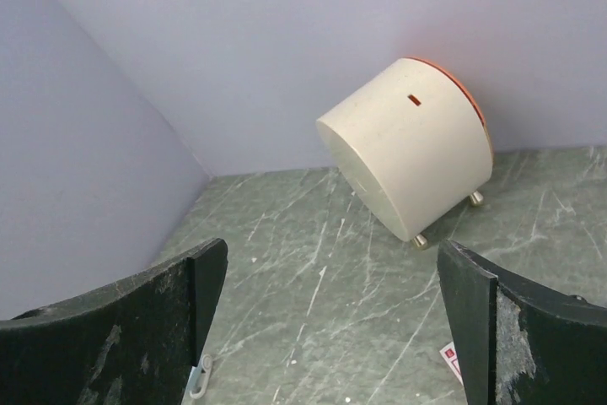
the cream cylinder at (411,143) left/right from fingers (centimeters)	9 right
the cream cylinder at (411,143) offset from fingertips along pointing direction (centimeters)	29
